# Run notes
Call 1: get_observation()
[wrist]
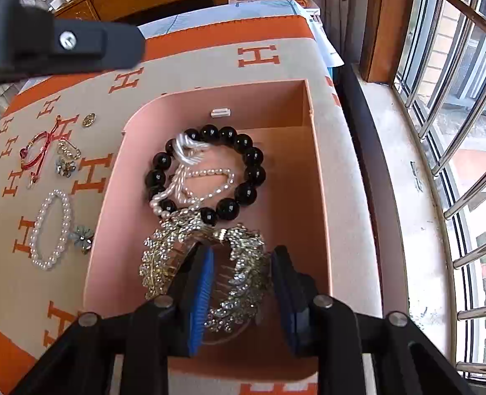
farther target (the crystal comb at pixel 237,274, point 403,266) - point 403,266
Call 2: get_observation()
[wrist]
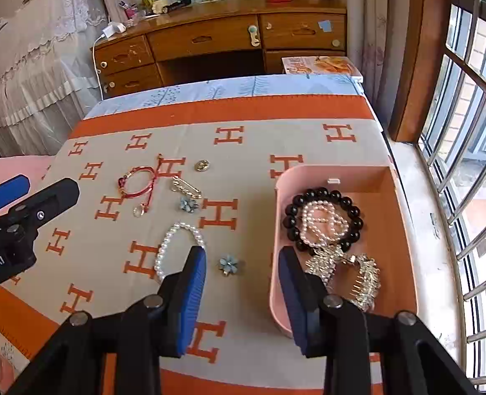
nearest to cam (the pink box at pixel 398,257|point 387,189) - the pink box at pixel 398,257
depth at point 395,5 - 565 millimeters
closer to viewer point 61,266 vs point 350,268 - point 350,268
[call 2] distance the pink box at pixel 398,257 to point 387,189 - 83 millimeters
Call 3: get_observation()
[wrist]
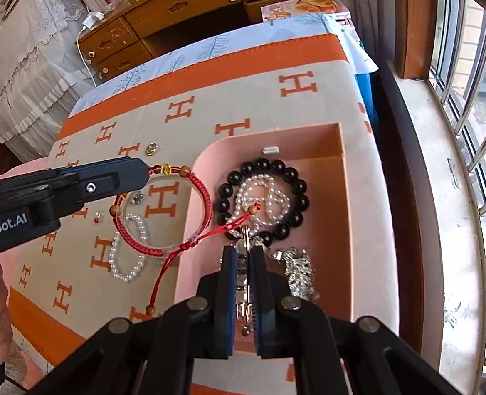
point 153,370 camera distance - 49 millimeters
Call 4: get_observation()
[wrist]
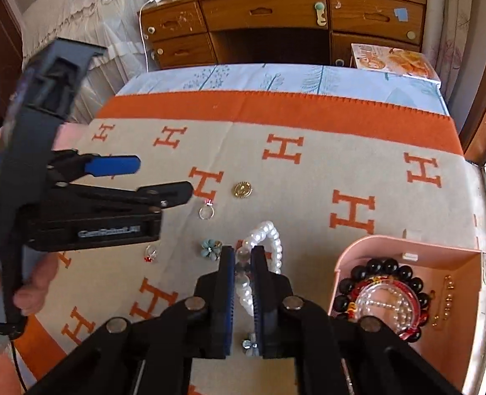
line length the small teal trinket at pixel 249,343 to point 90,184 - 329 millimeters
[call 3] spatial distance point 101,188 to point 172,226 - 151 millimeters
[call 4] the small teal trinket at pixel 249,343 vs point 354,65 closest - the small teal trinket at pixel 249,343
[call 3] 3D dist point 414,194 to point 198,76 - 680 millimeters
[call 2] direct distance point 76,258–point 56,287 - 56 millimeters
